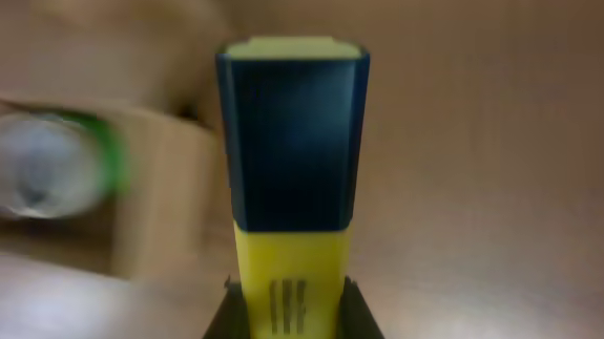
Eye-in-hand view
true distance the surface at 171,141 to the surface at 464,96: 25.9 cm
the surface at 365,316 depth value: 6.9 cm
the surface at 592,190 camera range: 28.6 cm
the surface at 149,50 z distance from camera: 31.5 cm
estimated 3D distance, the surface at 256,235 to the surface at 149,50: 30.5 cm
camera proximity the surface at 171,141 vs the surface at 256,235: the surface at 256,235
the surface at 365,316 ↔ the surface at 592,190 distance: 31.6 cm
camera-to-surface at 464,96 distance: 30.1 cm
